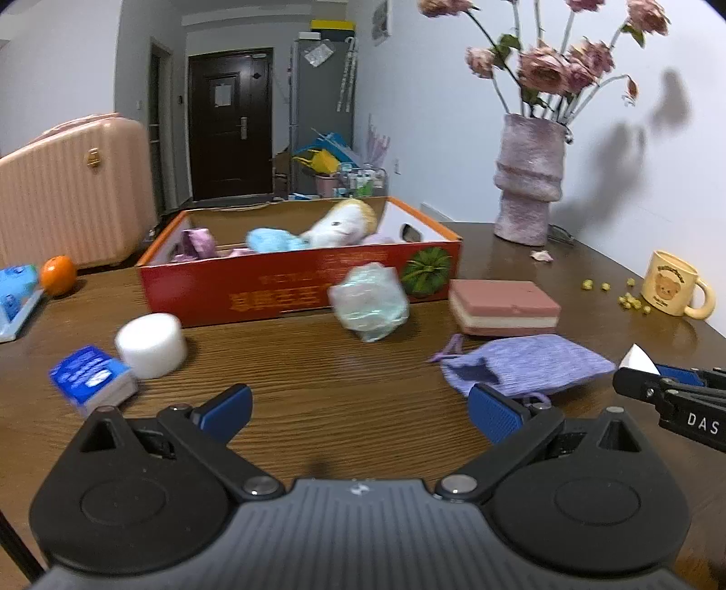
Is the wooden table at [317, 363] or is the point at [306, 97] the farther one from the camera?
the point at [306, 97]
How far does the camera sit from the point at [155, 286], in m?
approx. 0.278 m
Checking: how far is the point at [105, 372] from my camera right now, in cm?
approx. 20.3 cm
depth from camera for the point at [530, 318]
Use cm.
approx. 29.6 cm
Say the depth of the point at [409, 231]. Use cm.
approx. 46.1 cm
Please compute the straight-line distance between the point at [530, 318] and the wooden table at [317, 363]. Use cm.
approx. 20.2 cm
